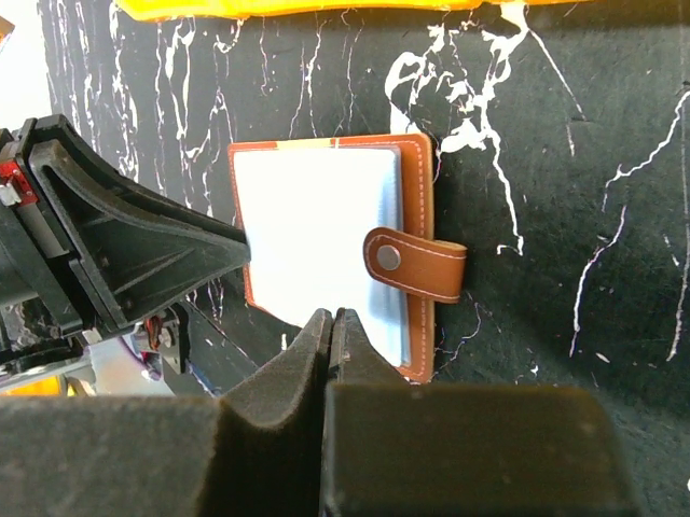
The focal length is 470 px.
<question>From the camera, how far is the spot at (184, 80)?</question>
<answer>about 32.2 cm</answer>
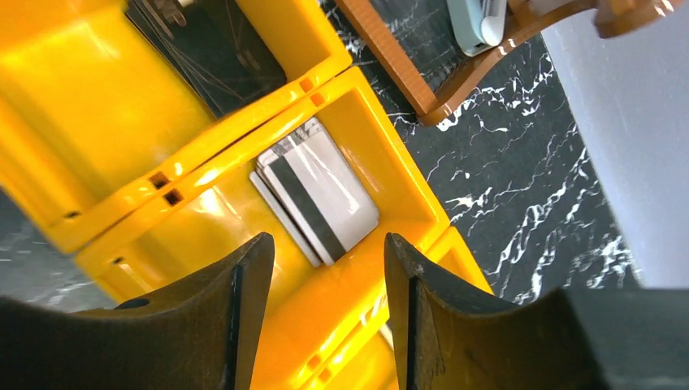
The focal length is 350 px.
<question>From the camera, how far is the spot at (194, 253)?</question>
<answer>about 23.1 cm</answer>
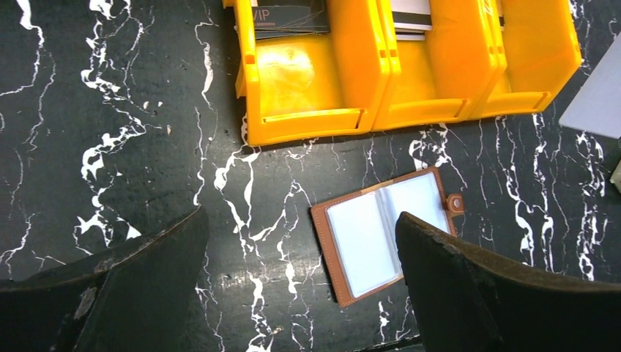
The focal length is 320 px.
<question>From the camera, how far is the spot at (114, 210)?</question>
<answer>about 26.7 cm</answer>
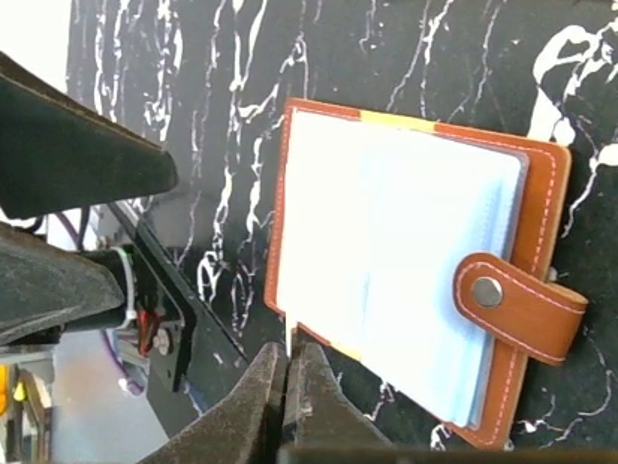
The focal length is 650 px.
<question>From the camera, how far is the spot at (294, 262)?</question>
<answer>about 30.8 cm</answer>
